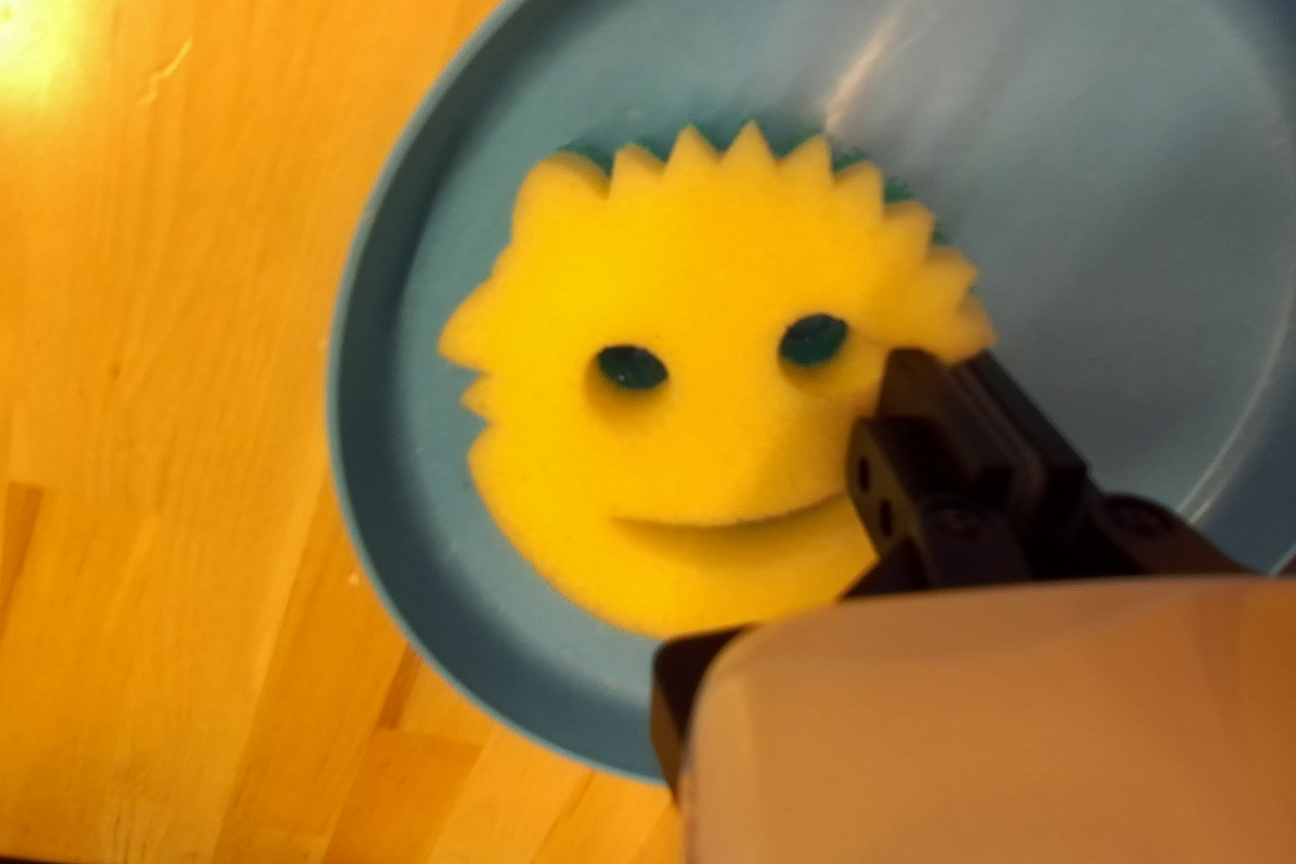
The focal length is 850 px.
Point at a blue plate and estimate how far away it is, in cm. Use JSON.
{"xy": [1114, 192], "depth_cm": 19.2}
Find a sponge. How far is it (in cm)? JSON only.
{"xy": [698, 289], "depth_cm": 14.7}
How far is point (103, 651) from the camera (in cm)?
23.6
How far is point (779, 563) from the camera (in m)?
0.168
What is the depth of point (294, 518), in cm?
21.9
